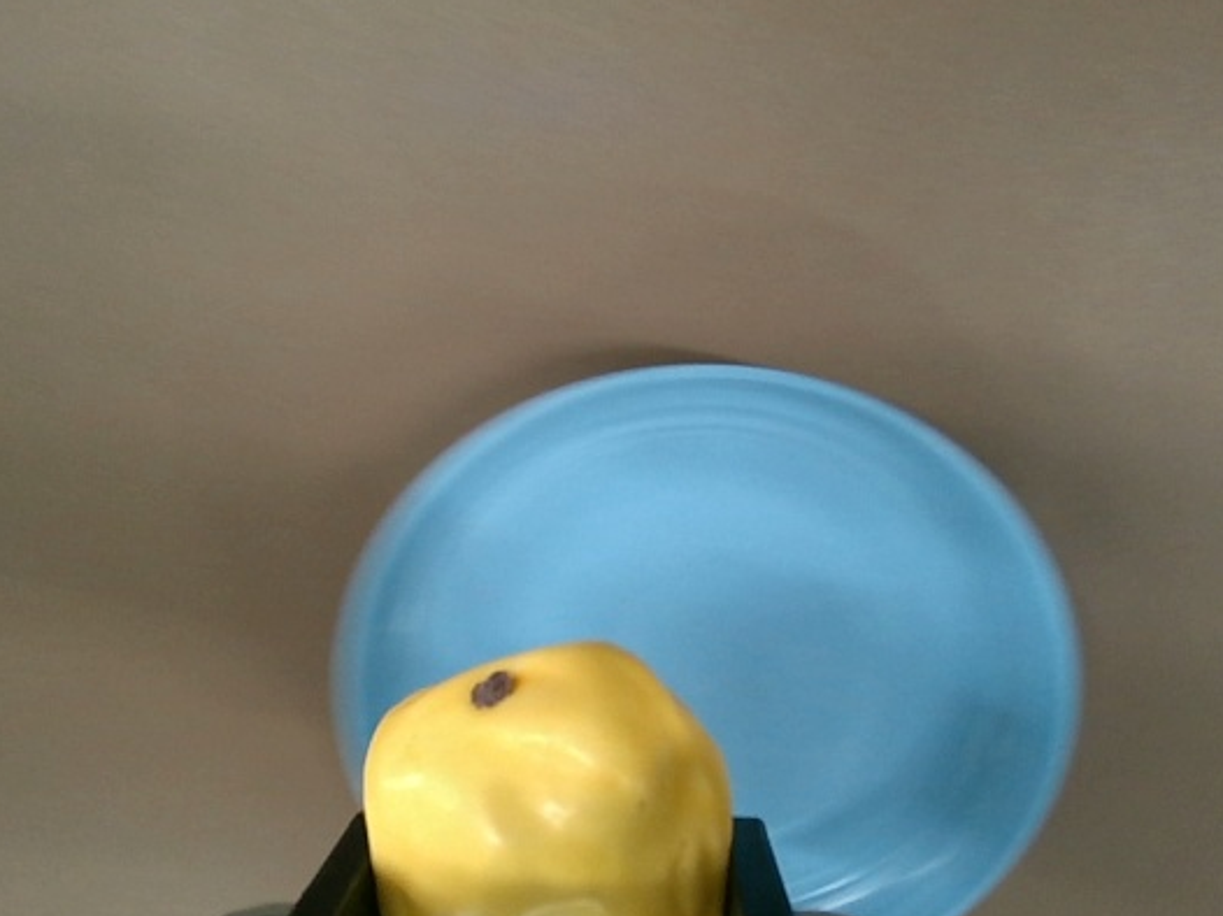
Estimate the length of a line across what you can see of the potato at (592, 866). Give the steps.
Real size ≈ 5.5 cm
Endpoints: (377, 881), (727, 858)
Apparent size = √((727 - 377)² + (881 - 858)²) = 351 px
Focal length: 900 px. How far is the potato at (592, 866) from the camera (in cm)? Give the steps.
Distance = focal length · real size / apparent size = 900 · 5.5 / 351 = 14.1 cm
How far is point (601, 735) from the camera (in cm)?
13.3
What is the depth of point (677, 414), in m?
0.229
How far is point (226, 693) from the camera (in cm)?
28.0
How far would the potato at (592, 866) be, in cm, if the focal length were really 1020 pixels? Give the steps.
Distance = focal length · real size / apparent size = 1020 · 5.5 / 351 = 16.0 cm
